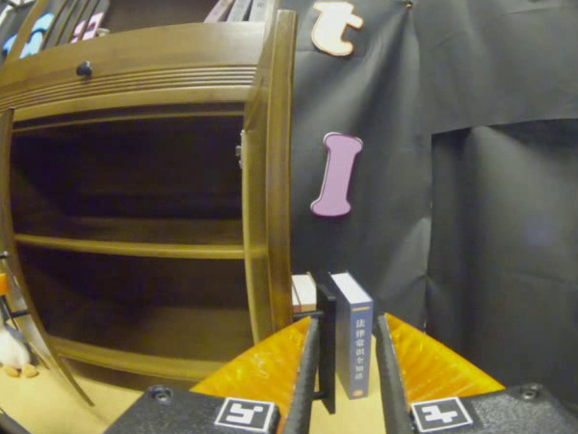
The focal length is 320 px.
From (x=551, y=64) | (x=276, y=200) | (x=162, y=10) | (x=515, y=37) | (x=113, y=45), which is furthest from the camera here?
(x=162, y=10)

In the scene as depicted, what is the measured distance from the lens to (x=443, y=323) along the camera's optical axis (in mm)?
978

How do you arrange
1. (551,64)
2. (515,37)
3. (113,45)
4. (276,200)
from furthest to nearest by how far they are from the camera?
1. (515,37)
2. (551,64)
3. (113,45)
4. (276,200)

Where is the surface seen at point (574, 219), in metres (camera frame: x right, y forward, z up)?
(0.613, 0.460, -0.019)

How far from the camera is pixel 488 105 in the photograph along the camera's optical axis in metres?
0.681

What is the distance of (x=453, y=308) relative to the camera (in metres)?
0.917

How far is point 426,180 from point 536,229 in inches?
23.14

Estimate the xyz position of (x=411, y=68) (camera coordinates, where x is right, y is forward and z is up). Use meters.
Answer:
(0.483, 1.060, 0.692)

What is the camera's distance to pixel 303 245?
1.103 m

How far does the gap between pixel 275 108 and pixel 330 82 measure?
1.014 m

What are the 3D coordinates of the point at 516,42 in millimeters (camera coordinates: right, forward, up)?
(585, 530, 530)

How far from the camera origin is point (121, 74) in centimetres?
36.4

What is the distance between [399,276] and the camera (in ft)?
3.828

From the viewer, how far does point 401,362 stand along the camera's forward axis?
9.6 cm

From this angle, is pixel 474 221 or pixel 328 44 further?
pixel 328 44

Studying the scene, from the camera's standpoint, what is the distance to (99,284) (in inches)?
30.26

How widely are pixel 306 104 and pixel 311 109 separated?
0.026 m

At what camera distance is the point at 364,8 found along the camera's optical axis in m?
1.003

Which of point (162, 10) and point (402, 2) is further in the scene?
point (402, 2)

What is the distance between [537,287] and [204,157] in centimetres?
89.6

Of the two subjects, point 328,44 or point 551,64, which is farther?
point 328,44

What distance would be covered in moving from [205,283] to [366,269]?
25.08 inches

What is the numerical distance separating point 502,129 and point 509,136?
0.110 feet
